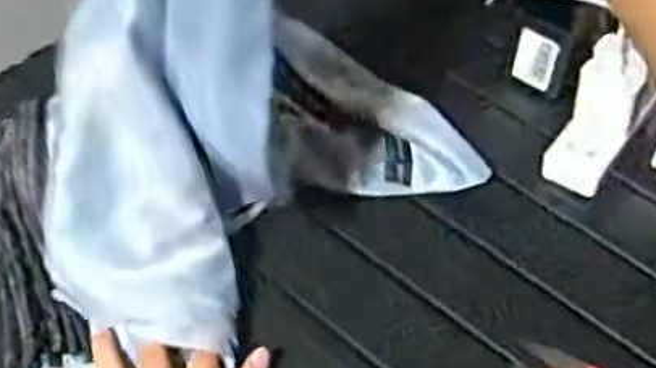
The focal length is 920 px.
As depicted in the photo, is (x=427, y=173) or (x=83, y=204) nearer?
(x=83, y=204)

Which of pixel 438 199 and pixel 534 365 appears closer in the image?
pixel 534 365

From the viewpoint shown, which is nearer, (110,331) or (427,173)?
(110,331)

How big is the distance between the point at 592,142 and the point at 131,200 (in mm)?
324

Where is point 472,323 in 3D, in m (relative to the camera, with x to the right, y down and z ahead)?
(0.094, 0.091, 0.605)

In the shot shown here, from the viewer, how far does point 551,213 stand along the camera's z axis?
663 millimetres

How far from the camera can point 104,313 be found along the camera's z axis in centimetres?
57.0

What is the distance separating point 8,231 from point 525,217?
0.354 meters

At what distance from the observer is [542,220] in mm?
664

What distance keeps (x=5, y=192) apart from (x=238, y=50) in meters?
0.238

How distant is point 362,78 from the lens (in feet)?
2.300

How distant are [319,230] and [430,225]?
7.9 cm

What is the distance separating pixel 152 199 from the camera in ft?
1.879

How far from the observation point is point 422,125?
674 millimetres

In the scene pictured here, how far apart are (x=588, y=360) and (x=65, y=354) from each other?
1.058 feet

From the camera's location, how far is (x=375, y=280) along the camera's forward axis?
62.4 cm

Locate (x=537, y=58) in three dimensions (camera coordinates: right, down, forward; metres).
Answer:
(0.161, -0.096, 0.703)

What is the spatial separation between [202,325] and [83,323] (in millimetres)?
75

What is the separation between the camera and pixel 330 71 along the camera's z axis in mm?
708

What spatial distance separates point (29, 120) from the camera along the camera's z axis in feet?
2.069

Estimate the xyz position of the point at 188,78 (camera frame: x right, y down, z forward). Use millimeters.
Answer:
(-79, -60, 526)
